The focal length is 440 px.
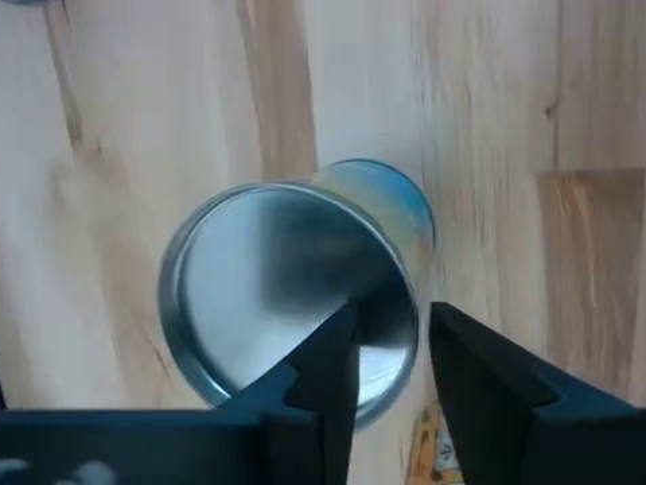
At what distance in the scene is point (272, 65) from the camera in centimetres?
18.4

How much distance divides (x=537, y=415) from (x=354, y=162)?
0.451 ft

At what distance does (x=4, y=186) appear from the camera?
23.9 cm

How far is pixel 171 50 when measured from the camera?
0.639 ft

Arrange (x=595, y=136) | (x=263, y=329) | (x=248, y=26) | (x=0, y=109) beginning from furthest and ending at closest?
(x=0, y=109) → (x=248, y=26) → (x=595, y=136) → (x=263, y=329)

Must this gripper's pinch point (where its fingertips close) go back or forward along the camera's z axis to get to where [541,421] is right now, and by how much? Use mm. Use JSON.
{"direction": "back", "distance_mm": 56}

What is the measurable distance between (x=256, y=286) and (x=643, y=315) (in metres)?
0.158

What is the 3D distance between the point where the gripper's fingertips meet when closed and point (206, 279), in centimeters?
4.8

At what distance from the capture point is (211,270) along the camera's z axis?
0.373ft

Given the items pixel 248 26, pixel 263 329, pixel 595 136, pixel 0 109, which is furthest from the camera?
pixel 0 109

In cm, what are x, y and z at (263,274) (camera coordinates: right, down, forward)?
(-1.5, 0.8, 11.2)

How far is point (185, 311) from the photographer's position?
0.118 metres

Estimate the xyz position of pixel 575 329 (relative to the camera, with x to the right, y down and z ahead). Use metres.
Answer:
(0.106, 0.037, 0.176)

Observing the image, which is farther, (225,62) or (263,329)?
(225,62)

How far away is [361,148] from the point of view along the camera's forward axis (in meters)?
0.183

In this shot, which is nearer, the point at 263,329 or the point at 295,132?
the point at 263,329

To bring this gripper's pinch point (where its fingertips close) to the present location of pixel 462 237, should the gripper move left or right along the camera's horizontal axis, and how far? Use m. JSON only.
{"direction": "right", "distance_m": 0.042}

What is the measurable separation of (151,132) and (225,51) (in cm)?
5.2

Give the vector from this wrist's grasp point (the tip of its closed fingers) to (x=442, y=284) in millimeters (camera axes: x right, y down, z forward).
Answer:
(35, -2, 79)

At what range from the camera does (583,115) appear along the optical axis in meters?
0.157

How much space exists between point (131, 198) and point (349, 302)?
15.3 centimetres

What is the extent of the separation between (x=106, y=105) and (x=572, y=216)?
211 mm

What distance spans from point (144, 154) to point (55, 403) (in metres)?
0.169

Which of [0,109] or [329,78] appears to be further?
[0,109]

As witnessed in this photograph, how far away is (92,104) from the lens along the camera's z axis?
21.3 centimetres

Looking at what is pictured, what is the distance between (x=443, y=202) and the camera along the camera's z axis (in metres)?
0.179

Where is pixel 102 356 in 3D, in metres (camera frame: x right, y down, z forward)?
(-0.123, 0.064, 0.250)
